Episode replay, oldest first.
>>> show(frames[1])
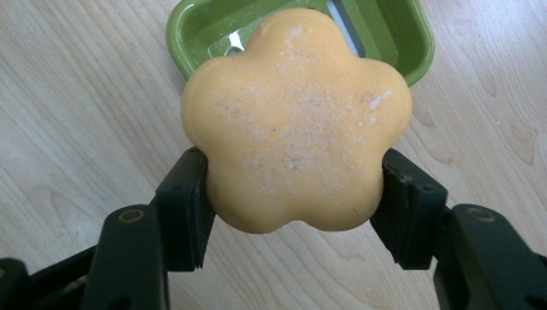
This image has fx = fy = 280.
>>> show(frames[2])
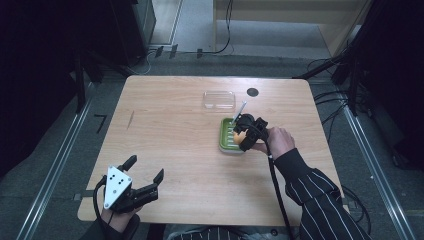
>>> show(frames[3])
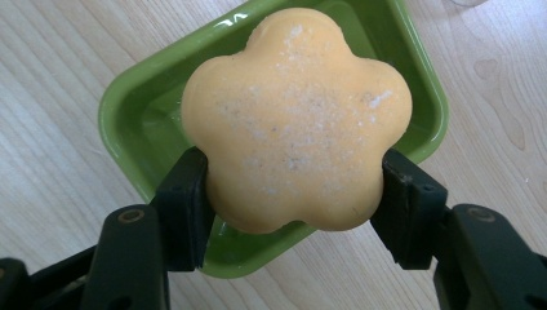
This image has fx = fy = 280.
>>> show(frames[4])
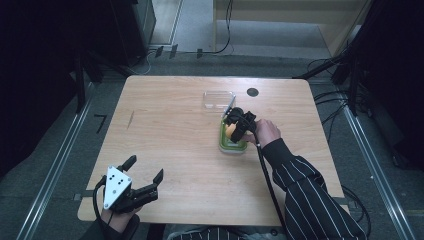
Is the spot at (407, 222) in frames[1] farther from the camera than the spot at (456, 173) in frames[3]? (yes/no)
No.
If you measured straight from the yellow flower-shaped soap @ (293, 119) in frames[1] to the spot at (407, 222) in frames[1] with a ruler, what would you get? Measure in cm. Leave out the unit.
3.9
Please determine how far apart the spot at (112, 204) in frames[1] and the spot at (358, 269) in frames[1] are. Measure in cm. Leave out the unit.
16.5
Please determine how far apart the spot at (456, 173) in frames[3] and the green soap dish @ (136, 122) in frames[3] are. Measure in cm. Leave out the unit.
17.4
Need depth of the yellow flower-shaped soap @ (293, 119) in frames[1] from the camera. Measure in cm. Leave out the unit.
7.0
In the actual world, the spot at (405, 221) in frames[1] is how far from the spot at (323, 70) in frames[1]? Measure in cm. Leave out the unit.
4.4
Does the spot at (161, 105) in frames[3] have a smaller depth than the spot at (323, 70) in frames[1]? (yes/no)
No.
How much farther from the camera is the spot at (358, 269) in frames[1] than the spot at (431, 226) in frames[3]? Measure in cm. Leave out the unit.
12.8
